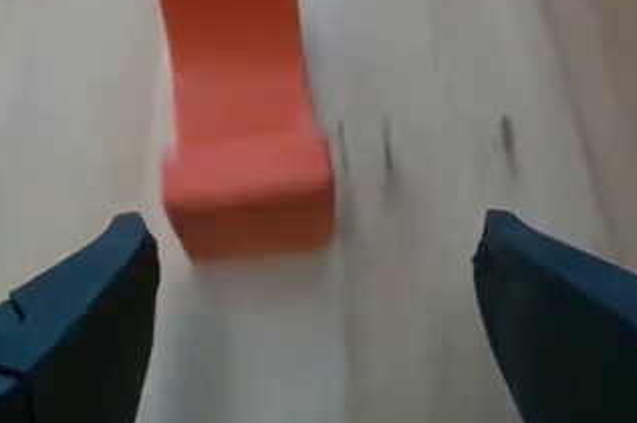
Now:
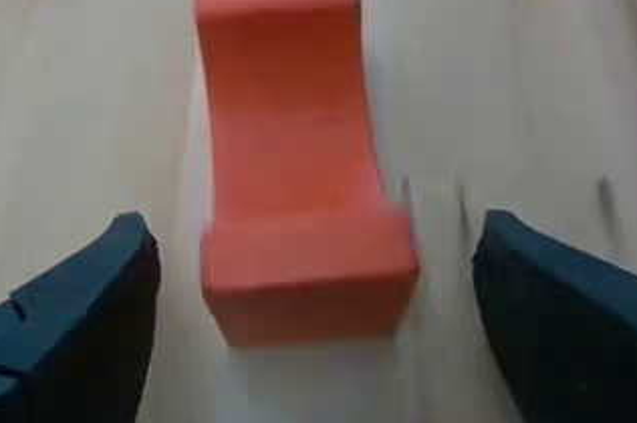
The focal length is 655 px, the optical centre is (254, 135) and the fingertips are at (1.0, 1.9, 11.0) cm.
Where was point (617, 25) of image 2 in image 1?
out of view
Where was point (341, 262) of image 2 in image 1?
[277, 180]
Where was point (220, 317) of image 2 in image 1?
[181, 233]
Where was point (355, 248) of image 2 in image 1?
[288, 167]
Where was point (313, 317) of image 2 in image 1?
[259, 232]
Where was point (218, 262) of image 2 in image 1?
[178, 183]
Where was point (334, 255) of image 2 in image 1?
[271, 174]
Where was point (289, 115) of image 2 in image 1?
[237, 68]
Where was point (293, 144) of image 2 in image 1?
[240, 91]
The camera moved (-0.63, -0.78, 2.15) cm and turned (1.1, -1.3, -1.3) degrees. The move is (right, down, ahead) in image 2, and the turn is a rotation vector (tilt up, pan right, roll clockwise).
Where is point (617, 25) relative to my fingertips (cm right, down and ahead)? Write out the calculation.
Same point in image 1: out of view, so can't triangulate
Depth by eye ≈ 14.3 cm
Right of the camera = (x − centre x) × depth / focal length = (617 − 254) × 14.3 / 655 = 7.9 cm
Down from the camera = (y − centre y) × depth / focal length = (25 − 135) × 14.3 / 655 = -2.4 cm
From the fingertips = (right, down, depth) − fingertips = (7.9, -2.4, 14.3) − (1.0, 1.9, 11.0) = (6.9, -4.3, 3.3) cm
Between the fingers? no
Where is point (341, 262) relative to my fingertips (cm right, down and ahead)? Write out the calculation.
Same point in image 1: (277, 180)
Lens distortion: small
With the camera's turn undone = (277, 180) rotated by (-1.1, 1.3, 1.3) degrees = (291, 193)
Disparity in y = 193 − 262 = -69 px
Pixels from centre = 193 − 135 = 58 px
Depth = (focal length × move down − pixels from centre × move ahead) / disparity = (655 × (-0.78) − 58 × 2.15) / (-69) = (-510.9 − 124.7) / (-69) = -635.6 / (-69) = 9.2 cm
Right of the camera = (x − centre x) × depth / focal length = (341 − 254) × 9.2 / 655 = 1.2 cm
Down from the camera = (y − centre y) × depth / focal length = (262 − 135) × 9.2 / 655 = 1.8 cm
From the fingertips = (right, down, depth) − fingertips = (1.2, 1.8, 9.2) − (1.0, 1.9, 11.0) = (0.2, -0.1, -1.8) cm
Between the fingers? yes
